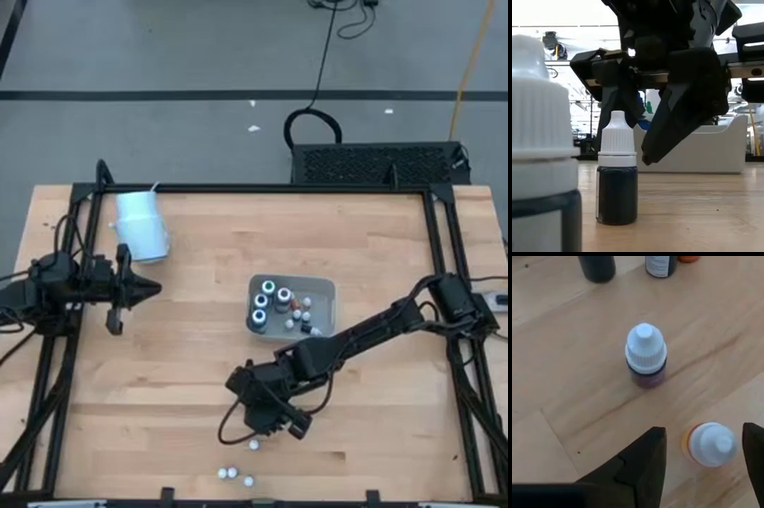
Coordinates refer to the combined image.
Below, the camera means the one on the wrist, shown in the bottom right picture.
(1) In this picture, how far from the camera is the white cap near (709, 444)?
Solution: It's 9 centimetres away.
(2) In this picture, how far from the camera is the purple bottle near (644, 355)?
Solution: It's 10 centimetres away.
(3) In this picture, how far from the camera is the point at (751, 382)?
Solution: It's 13 centimetres away.
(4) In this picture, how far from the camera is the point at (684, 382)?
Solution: It's 14 centimetres away.
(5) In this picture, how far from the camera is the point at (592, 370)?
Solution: It's 14 centimetres away.
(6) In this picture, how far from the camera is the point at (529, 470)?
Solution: It's 13 centimetres away.
